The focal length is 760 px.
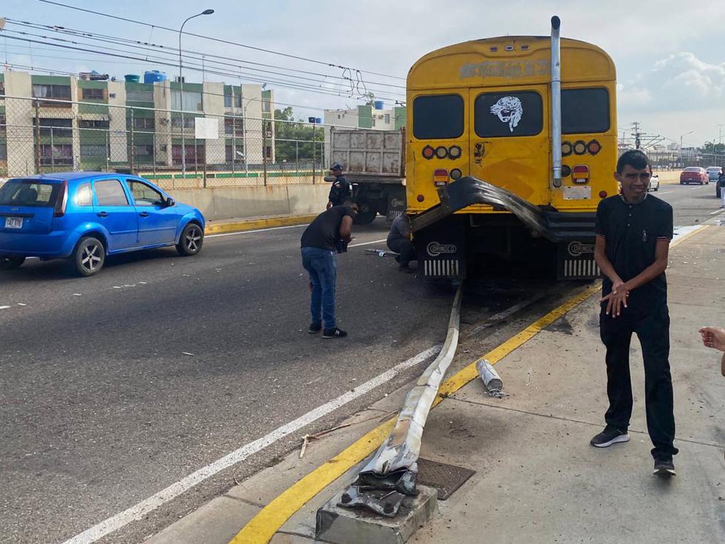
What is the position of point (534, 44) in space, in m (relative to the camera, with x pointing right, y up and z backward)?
(2.09, 2.76, -9.15)

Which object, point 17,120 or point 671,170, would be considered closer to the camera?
point 17,120

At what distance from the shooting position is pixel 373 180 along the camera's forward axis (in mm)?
19660

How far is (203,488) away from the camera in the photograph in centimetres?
447

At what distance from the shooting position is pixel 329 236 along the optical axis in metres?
7.71

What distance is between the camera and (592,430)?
4.98 meters

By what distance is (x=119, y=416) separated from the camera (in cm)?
559

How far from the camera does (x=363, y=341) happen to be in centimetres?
780

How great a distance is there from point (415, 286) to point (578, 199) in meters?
2.75

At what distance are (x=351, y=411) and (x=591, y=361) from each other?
7.43ft

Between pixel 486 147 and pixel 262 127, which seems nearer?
pixel 486 147

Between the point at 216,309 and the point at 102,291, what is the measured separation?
6.96 feet

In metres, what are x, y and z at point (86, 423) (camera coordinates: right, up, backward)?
(-1.95, -1.07, -5.44)

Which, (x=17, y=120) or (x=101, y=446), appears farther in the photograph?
(x=17, y=120)

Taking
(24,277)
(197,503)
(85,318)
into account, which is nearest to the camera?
(197,503)

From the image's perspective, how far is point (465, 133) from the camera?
9410mm

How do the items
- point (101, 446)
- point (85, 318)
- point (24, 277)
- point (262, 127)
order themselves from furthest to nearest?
point (262, 127)
point (24, 277)
point (85, 318)
point (101, 446)

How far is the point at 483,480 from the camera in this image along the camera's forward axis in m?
4.25

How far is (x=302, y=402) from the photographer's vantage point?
234 inches

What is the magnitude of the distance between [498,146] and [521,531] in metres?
6.34

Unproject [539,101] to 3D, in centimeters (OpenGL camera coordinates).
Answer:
(215, 208, -920)

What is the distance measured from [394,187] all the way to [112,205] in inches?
350

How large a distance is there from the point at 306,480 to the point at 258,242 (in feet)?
40.3
